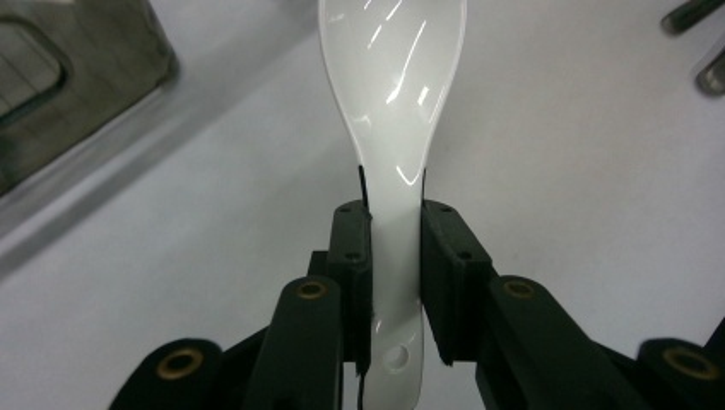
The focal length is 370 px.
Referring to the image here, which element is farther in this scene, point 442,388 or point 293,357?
point 442,388

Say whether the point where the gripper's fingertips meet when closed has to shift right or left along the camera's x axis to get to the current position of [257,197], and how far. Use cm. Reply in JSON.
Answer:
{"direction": "left", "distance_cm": 5.2}

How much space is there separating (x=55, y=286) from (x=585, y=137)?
0.233 m

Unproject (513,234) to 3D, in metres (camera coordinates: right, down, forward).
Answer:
(0.067, 0.013, 0.163)

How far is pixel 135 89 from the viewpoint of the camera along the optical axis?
143 millimetres

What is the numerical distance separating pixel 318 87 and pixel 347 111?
0.283 ft

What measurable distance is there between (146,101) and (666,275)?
242 millimetres

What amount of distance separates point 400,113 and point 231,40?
0.114 metres

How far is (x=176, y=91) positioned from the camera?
6.08 inches

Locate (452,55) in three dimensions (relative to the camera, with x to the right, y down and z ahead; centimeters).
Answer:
(2.2, -3.6, 9.0)

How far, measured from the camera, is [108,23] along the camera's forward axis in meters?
0.112

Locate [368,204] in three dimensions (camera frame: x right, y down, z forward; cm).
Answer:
(0.1, 0.0, 8.8)

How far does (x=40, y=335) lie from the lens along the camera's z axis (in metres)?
0.128

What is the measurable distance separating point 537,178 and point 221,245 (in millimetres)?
141

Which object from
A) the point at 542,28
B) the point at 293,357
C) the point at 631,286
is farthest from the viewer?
the point at 542,28

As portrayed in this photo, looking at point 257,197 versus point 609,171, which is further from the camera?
point 609,171

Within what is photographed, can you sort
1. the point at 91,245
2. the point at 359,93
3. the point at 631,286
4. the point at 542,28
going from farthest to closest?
the point at 542,28, the point at 631,286, the point at 91,245, the point at 359,93

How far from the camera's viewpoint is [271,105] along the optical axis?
160 mm

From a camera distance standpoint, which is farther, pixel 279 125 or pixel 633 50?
pixel 633 50

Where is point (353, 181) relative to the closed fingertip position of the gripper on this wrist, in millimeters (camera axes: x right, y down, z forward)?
(-14, -17, 44)

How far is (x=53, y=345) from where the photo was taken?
12.8 centimetres

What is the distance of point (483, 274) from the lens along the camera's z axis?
7.1 cm

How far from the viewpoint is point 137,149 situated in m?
0.147

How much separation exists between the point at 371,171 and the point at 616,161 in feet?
0.506

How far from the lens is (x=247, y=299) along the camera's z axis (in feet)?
0.462

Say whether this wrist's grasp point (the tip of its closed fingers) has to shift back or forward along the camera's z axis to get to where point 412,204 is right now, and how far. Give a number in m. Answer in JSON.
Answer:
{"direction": "back", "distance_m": 0.026}

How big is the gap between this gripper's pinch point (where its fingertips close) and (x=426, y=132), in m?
0.036
